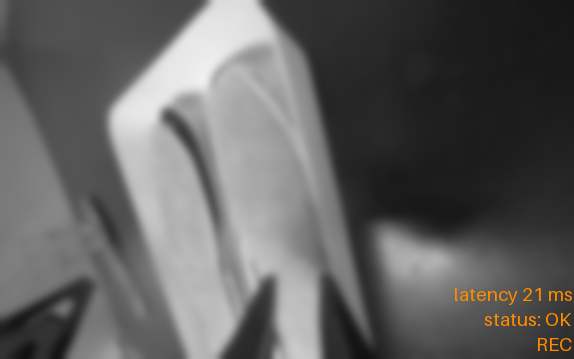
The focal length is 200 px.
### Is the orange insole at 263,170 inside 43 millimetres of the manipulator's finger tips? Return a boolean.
False

